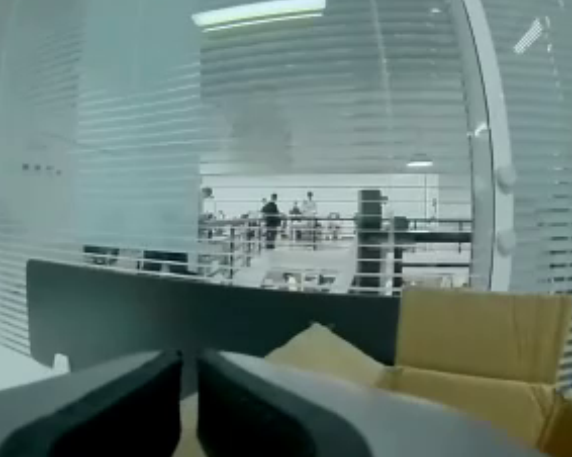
<question>Distance of point (247, 330) from the lens?</question>
<answer>18.3 in.</answer>
<question>Distance of point (73, 193) from the lens?</question>
<answer>21.8 in.</answer>
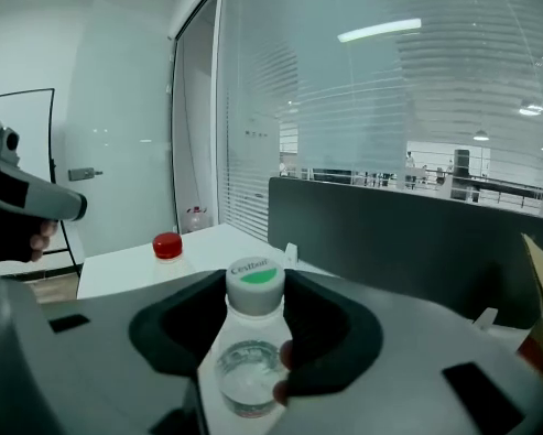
<question>Distance of point (360, 138) from the lens?</question>
<answer>14.8 in.</answer>
<question>Distance of point (226, 111) from the lens?</question>
<answer>26.0 in.</answer>
